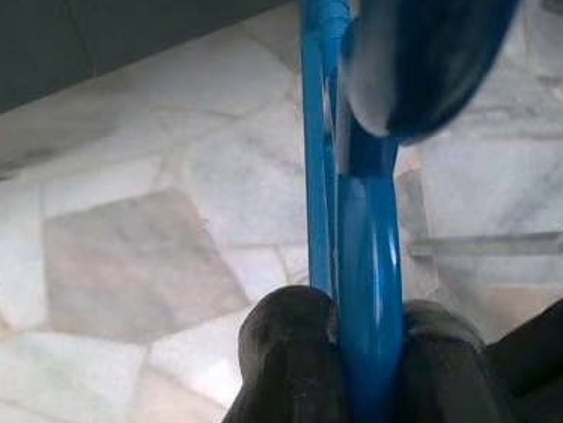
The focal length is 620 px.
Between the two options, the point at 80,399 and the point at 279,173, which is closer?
the point at 80,399

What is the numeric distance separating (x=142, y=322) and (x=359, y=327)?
83.9cm

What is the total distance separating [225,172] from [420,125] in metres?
0.95

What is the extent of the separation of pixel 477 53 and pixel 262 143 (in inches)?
38.85

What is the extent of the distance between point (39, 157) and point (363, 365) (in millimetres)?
1053

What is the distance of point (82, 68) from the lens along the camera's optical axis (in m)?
0.81

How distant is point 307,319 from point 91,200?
0.96m

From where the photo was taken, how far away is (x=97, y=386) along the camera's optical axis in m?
0.82

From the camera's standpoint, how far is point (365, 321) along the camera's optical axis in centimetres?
7.4

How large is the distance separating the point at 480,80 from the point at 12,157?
107.5 centimetres

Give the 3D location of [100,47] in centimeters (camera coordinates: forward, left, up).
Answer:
(80.8, 23.2, 21.0)

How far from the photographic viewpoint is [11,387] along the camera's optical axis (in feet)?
2.70

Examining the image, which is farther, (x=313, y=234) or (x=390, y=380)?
(x=313, y=234)

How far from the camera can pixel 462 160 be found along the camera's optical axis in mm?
1032

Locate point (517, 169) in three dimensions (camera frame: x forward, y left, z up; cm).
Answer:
(102.3, -39.9, 7.0)

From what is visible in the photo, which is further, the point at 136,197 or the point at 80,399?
the point at 136,197

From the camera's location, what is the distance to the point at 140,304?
0.89m

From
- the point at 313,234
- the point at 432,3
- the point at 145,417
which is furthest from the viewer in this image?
the point at 145,417

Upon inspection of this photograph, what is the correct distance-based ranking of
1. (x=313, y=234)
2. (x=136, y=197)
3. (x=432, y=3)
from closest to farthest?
(x=432, y=3)
(x=313, y=234)
(x=136, y=197)

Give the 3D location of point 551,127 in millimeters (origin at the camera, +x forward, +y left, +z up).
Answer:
(1077, -480, 149)

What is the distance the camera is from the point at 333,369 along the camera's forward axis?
0.07 meters

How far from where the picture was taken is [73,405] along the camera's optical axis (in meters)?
0.81

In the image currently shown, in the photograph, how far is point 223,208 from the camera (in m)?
0.98
